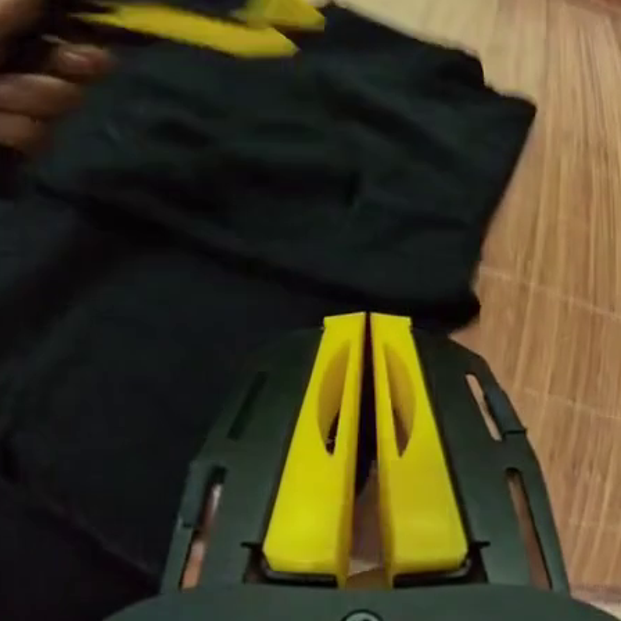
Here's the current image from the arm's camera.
[request] Say how far pixel (x=101, y=239) is from pixel (x=401, y=280). Report lengths in centimetres. Digits only.
[reply] 24.4
[request] If you measured straight from pixel (x=592, y=575) to pixel (x=144, y=137) with a ruler, what would you get in centimetres? Digits only.
[reply] 49.0
[request] From the camera, how far is pixel (x=162, y=185) in centimetres? Digits only.
[reply] 29.6
[request] Report the point-to-point distance between pixel (x=546, y=75) and pixel (x=162, y=185). Report lengths in centimetres. Digits only.
[reply] 41.2
[request] Tell me by how much pixel (x=144, y=137) is farther from the camera than pixel (x=71, y=574). Report lengths in centimetres. Digits only.
[reply] 12.2
[request] How far does pixel (x=546, y=75) lie from the point of view of this shot in centimetres? Digits only.
[reply] 33.4
[request] Camera-to-pixel (x=101, y=239) range in centimetres? Digits only.
[reply] 29.9
[request] What depth would a depth sensor at the camera report for pixel (x=401, y=280) in centimetres? Digits only.
[reply] 22.8
